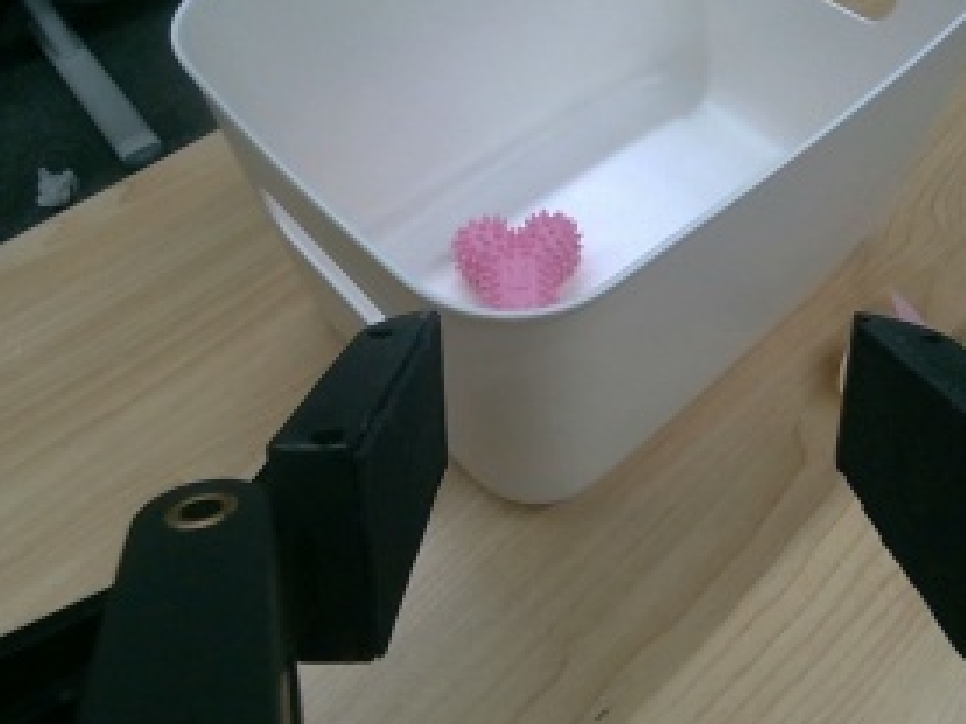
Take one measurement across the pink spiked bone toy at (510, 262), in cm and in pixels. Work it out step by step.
Real size ≈ 5.4 cm
Edges: (458, 268), (580, 255)
Size in the image = sqrt((580 - 458)^2 + (268 - 255)^2) = 123 px
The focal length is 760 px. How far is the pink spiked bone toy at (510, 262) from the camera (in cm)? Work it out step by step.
Depth = focal length * real size / size in the image = 760 * 5.4 / 123 = 33.4 cm
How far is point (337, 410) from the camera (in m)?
0.076
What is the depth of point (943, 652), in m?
0.272
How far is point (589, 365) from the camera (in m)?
0.206
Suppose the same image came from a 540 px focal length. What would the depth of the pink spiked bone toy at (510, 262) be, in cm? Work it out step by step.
Depth = focal length * real size / size in the image = 540 * 5.4 / 123 = 23.7 cm
